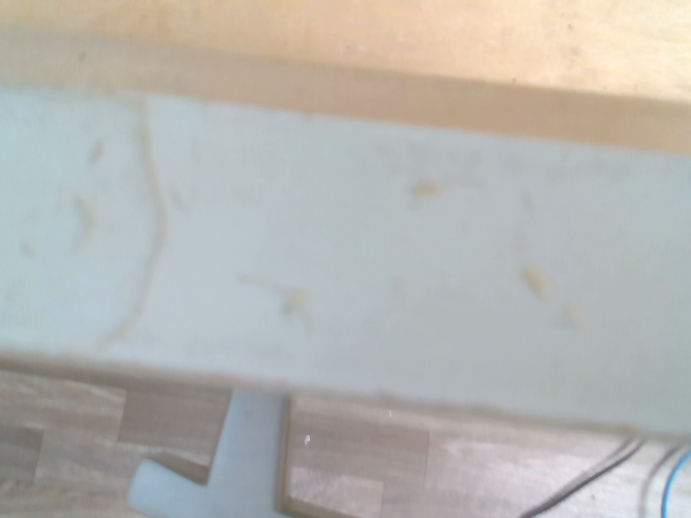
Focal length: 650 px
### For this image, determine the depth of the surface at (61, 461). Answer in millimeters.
Looks like 852 mm.

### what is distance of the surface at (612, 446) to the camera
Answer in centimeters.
The depth is 83.8 cm.

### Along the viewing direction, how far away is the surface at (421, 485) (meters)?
Maybe 0.834 m.

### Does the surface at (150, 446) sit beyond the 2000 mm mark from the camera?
No.

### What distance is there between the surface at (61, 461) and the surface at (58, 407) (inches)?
approx 2.7 in

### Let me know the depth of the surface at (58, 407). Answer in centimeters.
About 86.4 cm.

